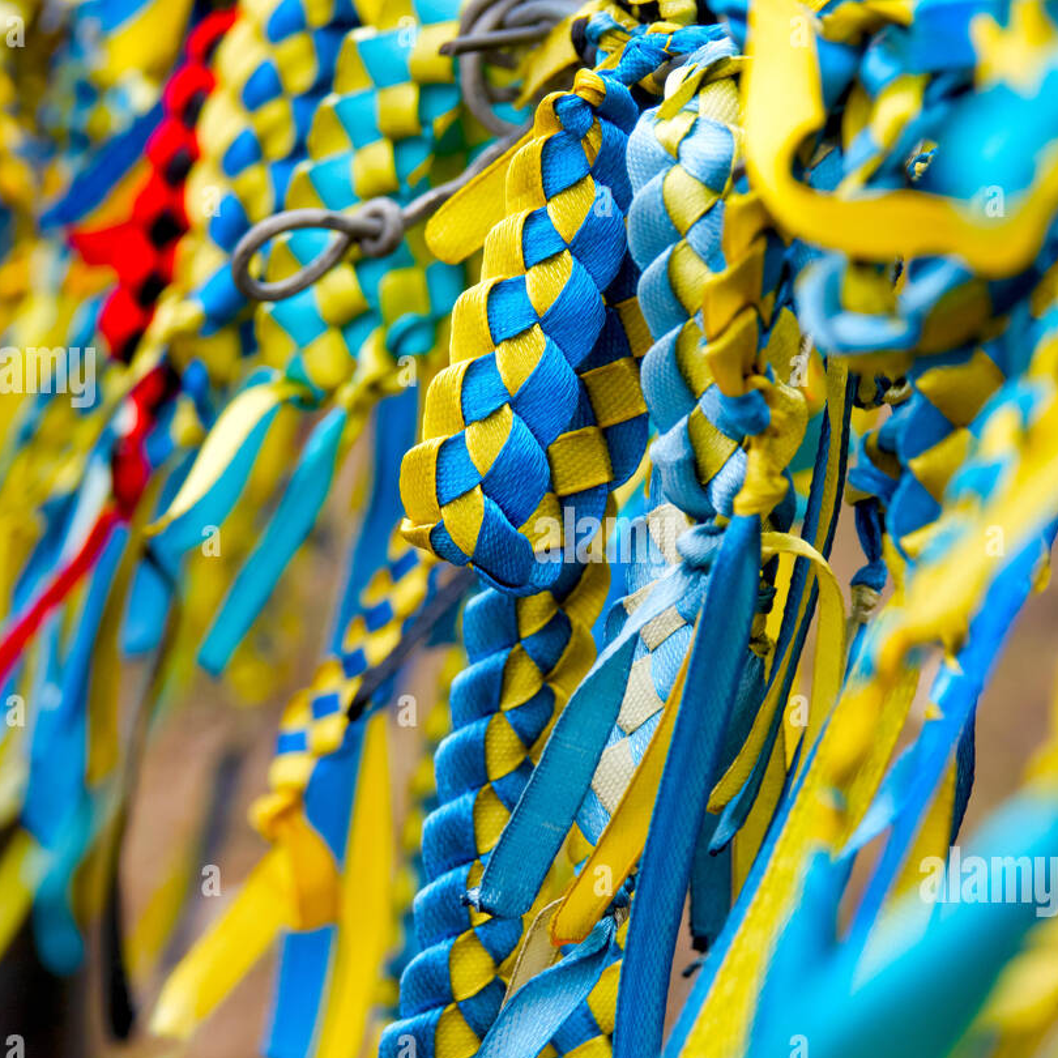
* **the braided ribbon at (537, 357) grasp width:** 2.9 cm.
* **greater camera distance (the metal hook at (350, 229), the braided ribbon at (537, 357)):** The metal hook.
